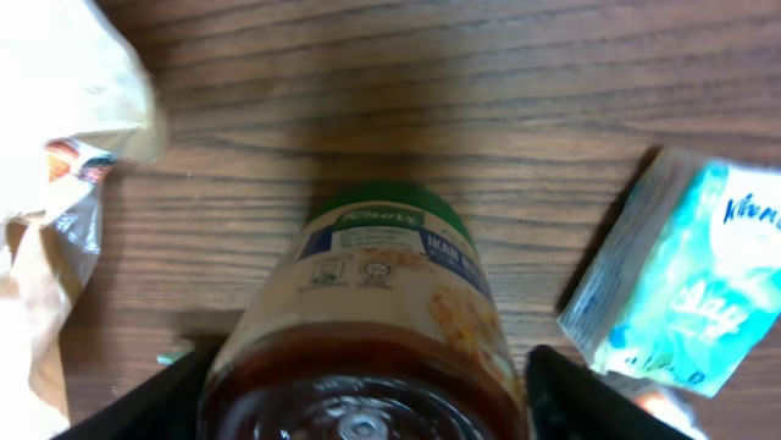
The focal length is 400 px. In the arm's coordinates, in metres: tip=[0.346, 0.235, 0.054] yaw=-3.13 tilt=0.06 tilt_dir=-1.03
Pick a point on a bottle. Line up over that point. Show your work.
Bottle: at (364, 355)
Spot straight below the gripper: (392, 251)
Gap right in the image ≈ -0.003 m
Gap up in the image ≈ 0.023 m, ignoring height (the point only appears below the landing spot because of the viewpoint)
Image right, in the arm's axes = (cos(yaw), sin(yaw)) = (cos(-3.13), sin(-3.13)) = (-1.000, -0.012)
Image up, in the arm's axes = (-sin(yaw), cos(yaw)) = (0.012, -1.000)
Move = gap right × image right + gap up × image up = -0.003 × (-1.000, -0.012) + 0.023 × (0.012, -1.000) = (0.003, -0.023) m
Goal = tip + move = (0.346, 0.235) + (0.003, -0.023) = (0.349, 0.212) m
Distance to move = √(0.003² + (-0.023)²) = 0.023 m
Lined up to begin with (within 0.02 m)? 0.023 ≥ 0.02, so no
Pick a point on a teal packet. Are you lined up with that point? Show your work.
Teal packet: at (674, 307)
Spot straight below the gripper: (392, 251)
Gap right in the image ≈ 0.088 m
Gap up in the image ≈ -0.002 m
Image right, in the arm's axes = (cos(yaw), sin(yaw)) = (cos(-3.13), sin(-3.13)) = (-1.000, -0.012)
Image up, in the arm's axes = (-sin(yaw), cos(yaw)) = (0.012, -1.000)
Move = gap right × image right + gap up × image up = 0.088 × (-1.000, -0.012) + (-0.002) × (0.012, -1.000) = (-0.088, 0.001) m
Goal = tip + move = (0.346, 0.235) + (-0.088, 0.001) = (0.258, 0.236) m
Distance to move = √((-0.088)² + 0.001²) = 0.088 m
Lined up (within 0.02 m)? 0.088 ≥ 0.02, so no
